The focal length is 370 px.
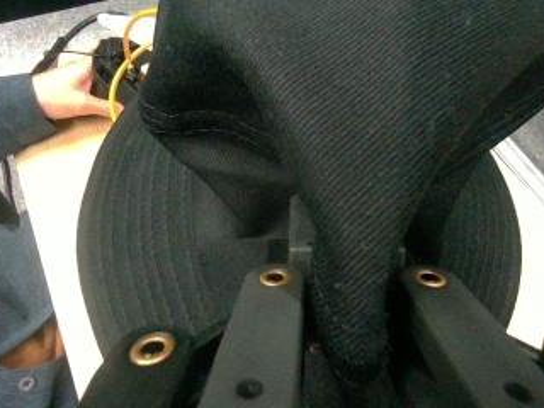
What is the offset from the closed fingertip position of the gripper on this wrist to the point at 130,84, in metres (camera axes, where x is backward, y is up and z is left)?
(-0.353, 0.154, 0.190)

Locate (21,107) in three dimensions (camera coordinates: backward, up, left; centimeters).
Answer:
(-44.4, 11.2, 29.0)

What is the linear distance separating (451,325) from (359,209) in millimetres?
25

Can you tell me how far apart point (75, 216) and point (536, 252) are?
58.7cm

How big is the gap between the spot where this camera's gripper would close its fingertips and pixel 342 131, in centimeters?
5.1

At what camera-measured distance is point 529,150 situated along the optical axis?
4.044ft

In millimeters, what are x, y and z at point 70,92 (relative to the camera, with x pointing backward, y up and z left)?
(-457, 134, 242)

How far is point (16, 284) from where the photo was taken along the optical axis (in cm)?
44.9

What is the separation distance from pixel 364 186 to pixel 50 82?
1.624 feet

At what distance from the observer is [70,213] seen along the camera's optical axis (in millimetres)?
473

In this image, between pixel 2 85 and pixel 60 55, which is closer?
pixel 2 85

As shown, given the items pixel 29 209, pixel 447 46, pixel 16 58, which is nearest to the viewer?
pixel 447 46

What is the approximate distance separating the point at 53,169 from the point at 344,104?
52.9 cm

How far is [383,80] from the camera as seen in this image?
6.3 centimetres

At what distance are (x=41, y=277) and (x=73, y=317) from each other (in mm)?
74

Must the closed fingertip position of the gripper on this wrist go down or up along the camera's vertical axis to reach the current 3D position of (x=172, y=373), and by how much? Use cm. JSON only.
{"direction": "down", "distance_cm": 1.9}

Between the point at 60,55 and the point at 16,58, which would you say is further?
the point at 16,58

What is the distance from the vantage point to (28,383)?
0.38 meters

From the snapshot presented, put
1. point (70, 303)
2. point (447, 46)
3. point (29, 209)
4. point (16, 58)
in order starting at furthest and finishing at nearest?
point (16, 58)
point (29, 209)
point (70, 303)
point (447, 46)

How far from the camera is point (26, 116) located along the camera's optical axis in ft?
1.48

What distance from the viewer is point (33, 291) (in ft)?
1.46

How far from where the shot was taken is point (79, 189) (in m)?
0.49

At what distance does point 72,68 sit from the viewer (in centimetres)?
45.5

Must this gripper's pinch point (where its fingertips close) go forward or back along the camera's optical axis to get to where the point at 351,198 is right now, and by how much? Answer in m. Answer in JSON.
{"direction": "back", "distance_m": 0.047}

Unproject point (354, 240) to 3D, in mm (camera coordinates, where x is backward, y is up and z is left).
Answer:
(-65, -7, -15)

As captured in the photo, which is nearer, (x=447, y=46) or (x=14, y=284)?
(x=447, y=46)

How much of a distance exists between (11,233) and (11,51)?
1.01 meters
